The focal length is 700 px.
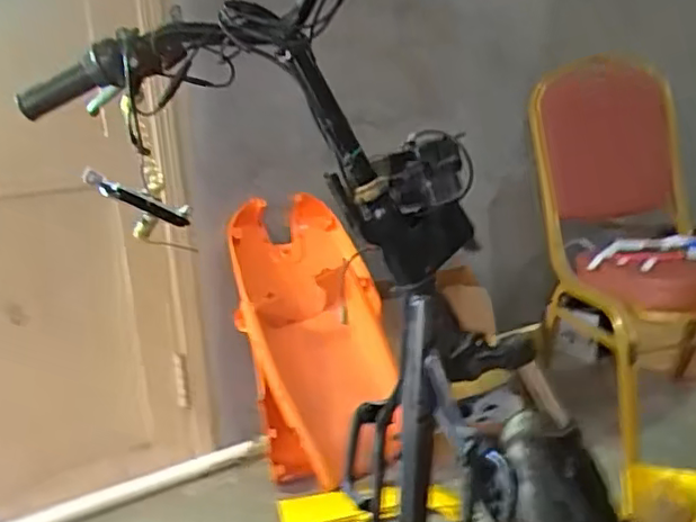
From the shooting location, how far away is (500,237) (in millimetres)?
1740

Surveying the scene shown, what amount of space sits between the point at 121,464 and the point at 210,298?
41.8 centimetres

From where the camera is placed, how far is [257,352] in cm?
144.1

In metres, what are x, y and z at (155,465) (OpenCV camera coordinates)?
(-0.425, 0.452, 1.551)

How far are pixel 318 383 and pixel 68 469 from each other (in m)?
0.573

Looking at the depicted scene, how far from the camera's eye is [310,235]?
1629 millimetres

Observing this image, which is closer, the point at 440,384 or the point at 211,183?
the point at 440,384

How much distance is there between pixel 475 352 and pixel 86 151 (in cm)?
87.0

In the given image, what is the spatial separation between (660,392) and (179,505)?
1.251m

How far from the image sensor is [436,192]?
82.1cm

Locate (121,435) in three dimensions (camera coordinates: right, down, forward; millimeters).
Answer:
(-496, 383, 1533)

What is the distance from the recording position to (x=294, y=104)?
1.502 metres

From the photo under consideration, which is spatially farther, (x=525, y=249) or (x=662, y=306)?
(x=525, y=249)

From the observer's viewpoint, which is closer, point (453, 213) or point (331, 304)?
point (453, 213)

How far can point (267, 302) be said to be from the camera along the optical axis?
4.821 feet

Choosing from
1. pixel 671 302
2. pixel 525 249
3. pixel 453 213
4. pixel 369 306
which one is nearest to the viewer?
pixel 453 213

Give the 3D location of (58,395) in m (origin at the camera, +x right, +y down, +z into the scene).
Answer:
(-0.624, 0.290, 1.510)

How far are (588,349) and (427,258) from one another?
130.3 cm

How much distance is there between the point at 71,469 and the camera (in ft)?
4.949

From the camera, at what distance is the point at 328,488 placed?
1438 mm

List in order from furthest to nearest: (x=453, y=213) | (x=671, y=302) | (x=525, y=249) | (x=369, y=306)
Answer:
(x=525, y=249) > (x=369, y=306) > (x=671, y=302) > (x=453, y=213)

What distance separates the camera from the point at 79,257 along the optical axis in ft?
4.789

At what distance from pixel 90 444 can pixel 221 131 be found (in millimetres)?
744
